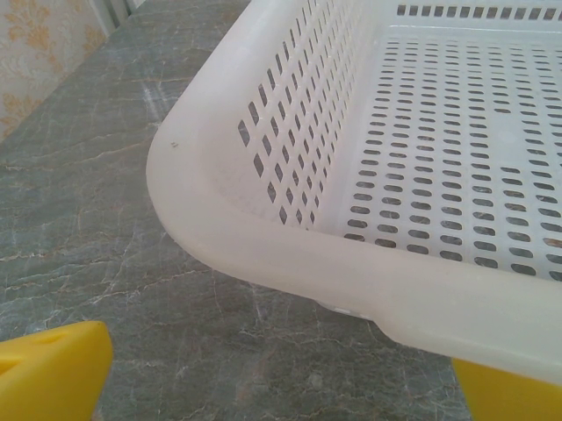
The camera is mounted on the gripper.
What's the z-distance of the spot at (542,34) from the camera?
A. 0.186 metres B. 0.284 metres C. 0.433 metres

B

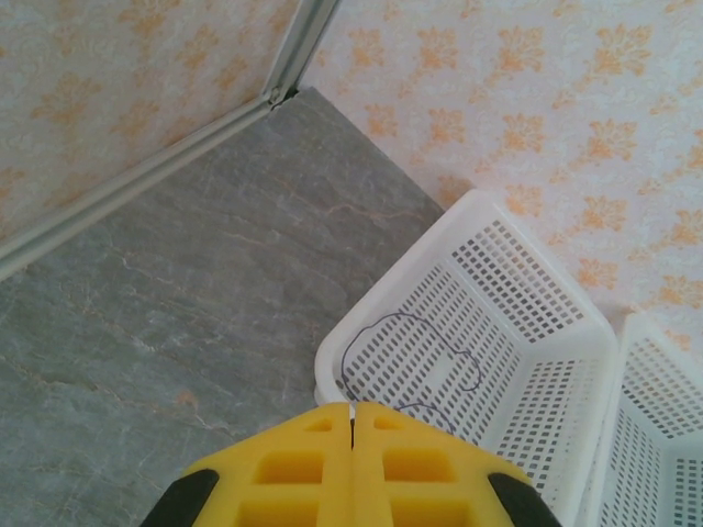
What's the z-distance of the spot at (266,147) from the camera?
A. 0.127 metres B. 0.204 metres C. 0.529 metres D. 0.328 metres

C

